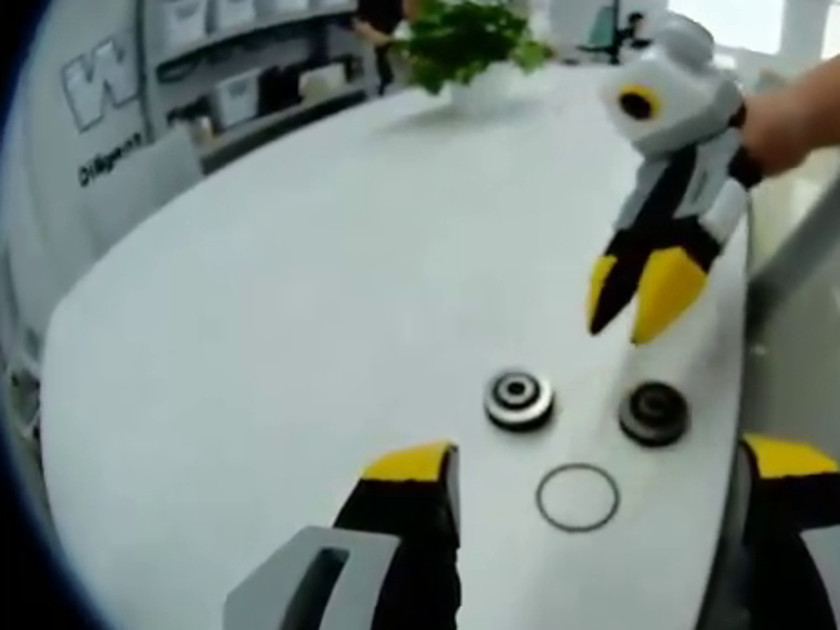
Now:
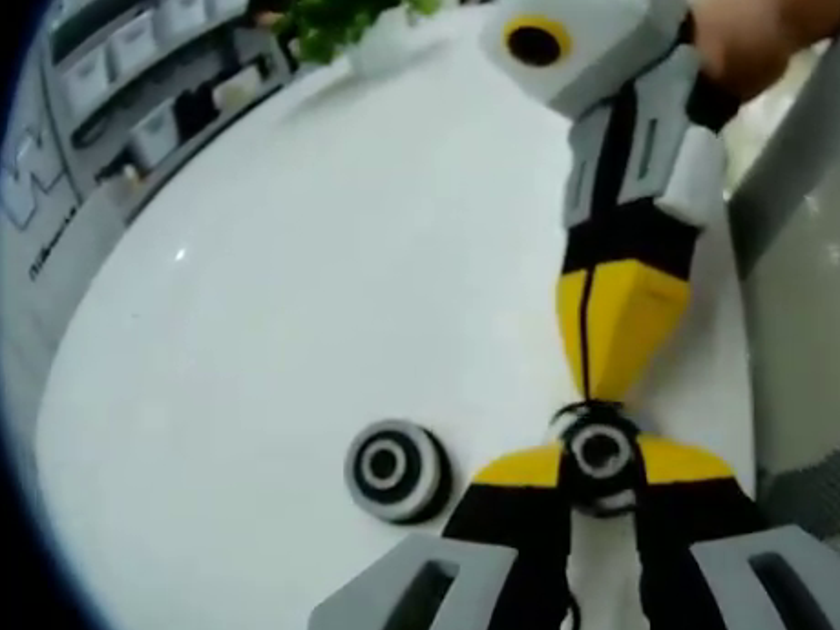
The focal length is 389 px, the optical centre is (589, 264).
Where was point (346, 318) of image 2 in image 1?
[475, 305]
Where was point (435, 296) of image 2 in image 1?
[546, 304]
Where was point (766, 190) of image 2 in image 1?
[775, 277]
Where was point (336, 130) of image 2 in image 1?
[446, 160]
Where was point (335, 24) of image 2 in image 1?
[450, 63]
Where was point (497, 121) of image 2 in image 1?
[589, 190]
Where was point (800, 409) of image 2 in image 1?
[773, 419]
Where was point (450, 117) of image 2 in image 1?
[550, 177]
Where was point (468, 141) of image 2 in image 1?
[567, 201]
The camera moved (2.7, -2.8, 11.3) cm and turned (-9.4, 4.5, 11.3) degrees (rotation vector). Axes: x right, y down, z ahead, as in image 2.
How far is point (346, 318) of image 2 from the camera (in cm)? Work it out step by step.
Match in image 1: (475, 305)
Lens distortion: too large to triangulate
Estimated depth ≈ 19.3 cm
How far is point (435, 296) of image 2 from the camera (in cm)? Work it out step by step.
Match in image 1: (546, 304)
Lens distortion: too large to triangulate
Estimated depth ≈ 20.2 cm
